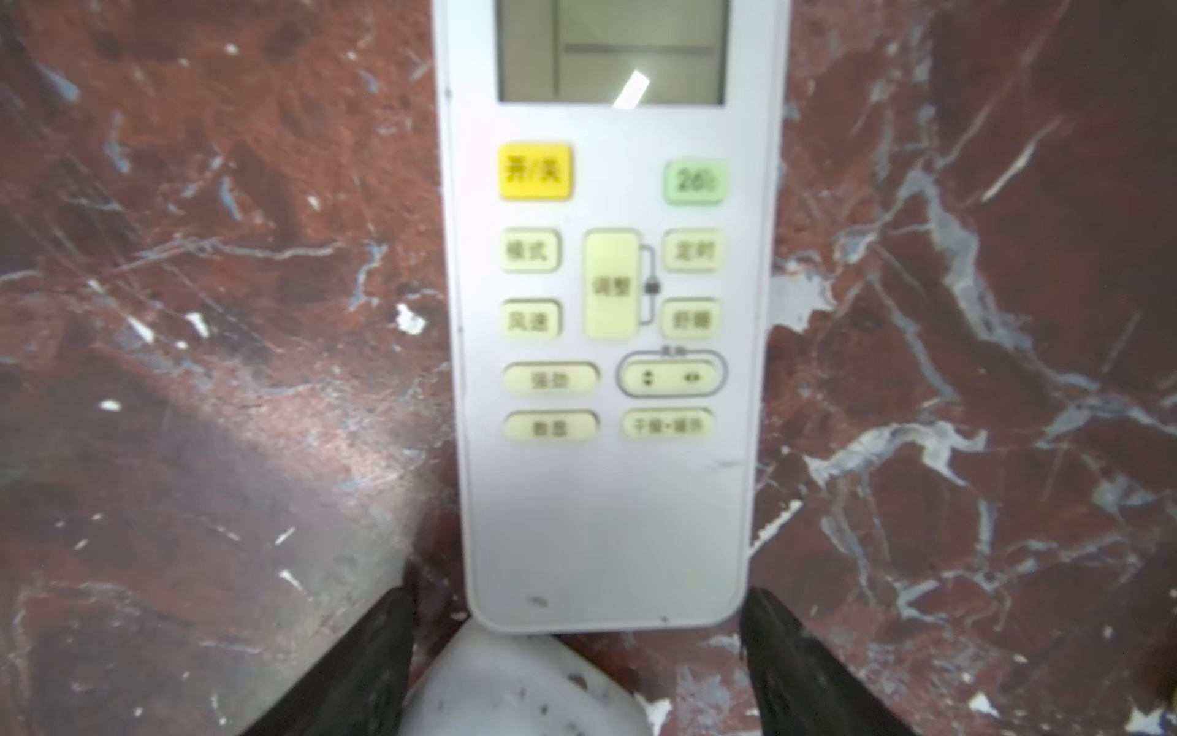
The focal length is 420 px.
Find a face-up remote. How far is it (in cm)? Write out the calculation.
Location: (605, 509)
Endpoints: (449, 317), (770, 317)
Size in the image = 770 − 449 = 321 px
Actual size ≈ 5.5 cm
Depth = focal length × actual size / size in the image = 420 × 5.5 / 321 = 7.2 cm
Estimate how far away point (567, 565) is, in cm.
7.8
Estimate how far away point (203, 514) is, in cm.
9.1
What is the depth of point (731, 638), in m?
0.10
